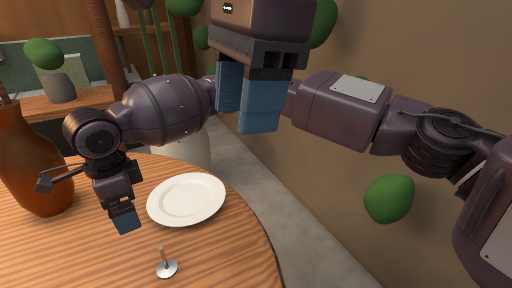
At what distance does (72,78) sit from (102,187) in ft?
8.10

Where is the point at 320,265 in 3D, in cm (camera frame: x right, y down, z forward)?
(40.6, 76.4, 165.0)

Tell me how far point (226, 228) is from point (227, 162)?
1843 millimetres

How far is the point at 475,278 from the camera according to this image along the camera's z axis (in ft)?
1.49

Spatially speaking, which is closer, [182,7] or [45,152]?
[45,152]

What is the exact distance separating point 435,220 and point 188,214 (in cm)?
103.0

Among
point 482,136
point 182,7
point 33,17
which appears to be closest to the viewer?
point 482,136

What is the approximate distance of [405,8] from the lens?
3.284 feet

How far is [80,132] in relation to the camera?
1.252 ft

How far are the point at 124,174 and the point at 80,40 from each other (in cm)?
295.3

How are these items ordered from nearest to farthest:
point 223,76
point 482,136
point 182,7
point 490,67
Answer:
point 223,76 < point 482,136 < point 490,67 < point 182,7

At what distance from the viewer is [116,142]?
42.3 centimetres

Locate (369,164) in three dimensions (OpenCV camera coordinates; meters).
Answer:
(0.592, 0.107, 1.367)

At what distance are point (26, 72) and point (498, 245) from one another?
11.611ft

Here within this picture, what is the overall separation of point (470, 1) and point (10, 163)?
142.6cm

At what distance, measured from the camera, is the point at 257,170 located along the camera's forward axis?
2495mm

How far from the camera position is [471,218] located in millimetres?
406

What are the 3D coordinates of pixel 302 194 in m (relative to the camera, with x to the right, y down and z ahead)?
(0.365, 0.396, 2.059)

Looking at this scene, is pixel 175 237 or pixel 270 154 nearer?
pixel 175 237

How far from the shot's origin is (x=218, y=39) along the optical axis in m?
0.24

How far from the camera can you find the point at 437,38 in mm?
932

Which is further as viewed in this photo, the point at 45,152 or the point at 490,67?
the point at 490,67

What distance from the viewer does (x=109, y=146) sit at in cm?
41.4
